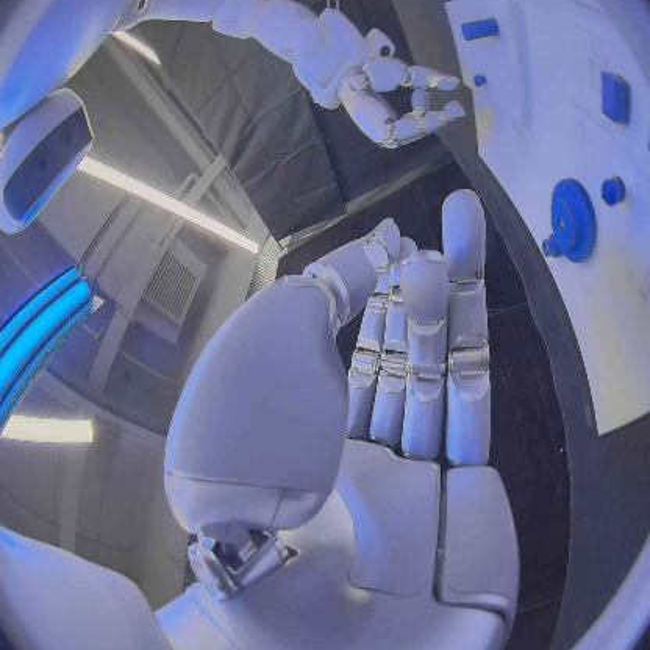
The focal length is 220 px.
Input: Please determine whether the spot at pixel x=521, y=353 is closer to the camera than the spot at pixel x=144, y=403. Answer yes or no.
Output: Yes
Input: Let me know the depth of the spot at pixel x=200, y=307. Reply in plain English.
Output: The spot at pixel x=200, y=307 sits about 6.0 ft away.
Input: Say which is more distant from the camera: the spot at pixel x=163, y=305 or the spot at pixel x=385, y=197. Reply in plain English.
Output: The farther one is the spot at pixel x=163, y=305.
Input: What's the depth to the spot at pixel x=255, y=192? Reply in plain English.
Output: It's about 4.1 ft away.
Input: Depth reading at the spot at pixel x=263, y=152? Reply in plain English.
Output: Roughly 3.5 ft.
